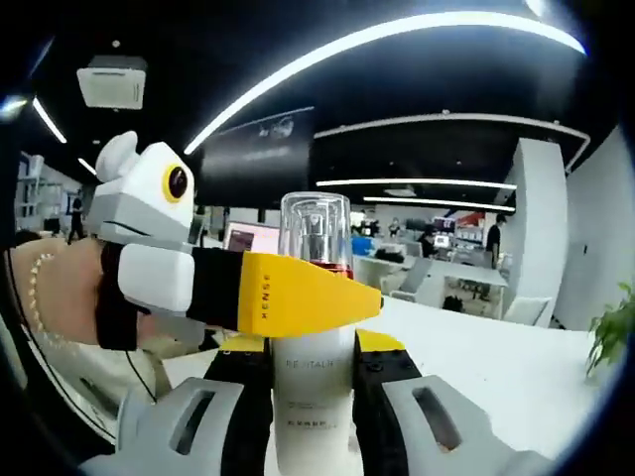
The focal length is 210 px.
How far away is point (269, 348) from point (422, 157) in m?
4.36

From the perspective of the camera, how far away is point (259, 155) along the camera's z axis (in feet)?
2.26

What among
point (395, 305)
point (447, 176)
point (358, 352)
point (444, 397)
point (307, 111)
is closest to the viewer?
point (444, 397)

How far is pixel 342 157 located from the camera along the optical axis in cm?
422.0

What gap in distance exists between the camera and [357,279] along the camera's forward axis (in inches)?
113.35

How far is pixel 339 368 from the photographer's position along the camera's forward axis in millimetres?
82

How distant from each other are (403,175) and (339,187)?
2197mm

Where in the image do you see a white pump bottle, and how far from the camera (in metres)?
(314, 396), 0.074 metres

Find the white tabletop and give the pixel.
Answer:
[497,368]

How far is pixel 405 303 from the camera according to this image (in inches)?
42.44

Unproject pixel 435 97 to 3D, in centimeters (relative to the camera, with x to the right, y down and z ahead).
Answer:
(151.6, -177.3, 186.1)

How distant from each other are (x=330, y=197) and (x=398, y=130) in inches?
135.95

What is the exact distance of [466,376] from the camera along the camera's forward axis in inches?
15.83

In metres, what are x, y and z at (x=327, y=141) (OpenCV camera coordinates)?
(0.257, -1.819, 3.609)

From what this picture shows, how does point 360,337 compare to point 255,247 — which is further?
point 255,247

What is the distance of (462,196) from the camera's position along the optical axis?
470.3 cm

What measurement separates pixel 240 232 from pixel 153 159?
31.47 inches

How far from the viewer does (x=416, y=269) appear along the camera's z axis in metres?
2.10

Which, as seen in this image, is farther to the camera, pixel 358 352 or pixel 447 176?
pixel 447 176
